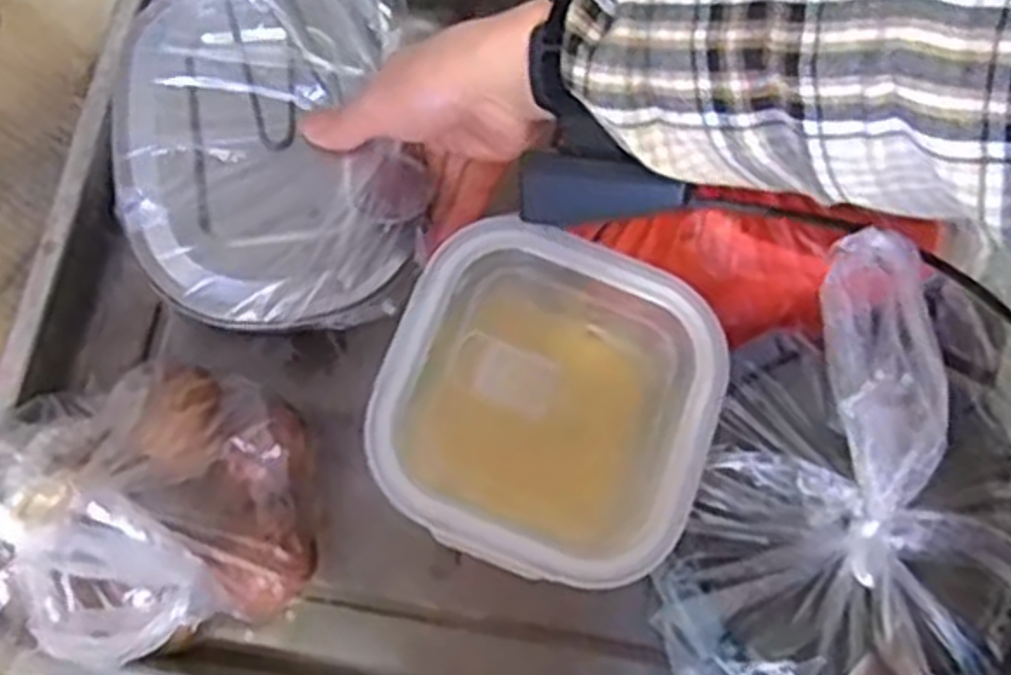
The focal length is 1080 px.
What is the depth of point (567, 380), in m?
0.43
